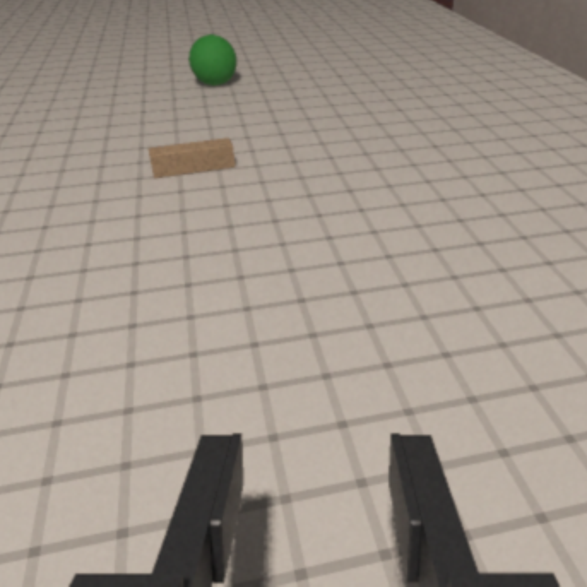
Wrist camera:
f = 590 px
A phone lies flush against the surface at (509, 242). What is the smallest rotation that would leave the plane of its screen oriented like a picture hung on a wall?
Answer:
About 90 degrees
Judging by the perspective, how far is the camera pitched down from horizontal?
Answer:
About 37 degrees
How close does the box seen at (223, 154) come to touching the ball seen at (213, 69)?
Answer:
About 15.0 cm
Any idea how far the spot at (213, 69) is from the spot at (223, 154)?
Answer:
About 16.4 cm
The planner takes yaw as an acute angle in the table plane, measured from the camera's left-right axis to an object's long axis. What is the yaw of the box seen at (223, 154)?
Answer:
About 15 degrees
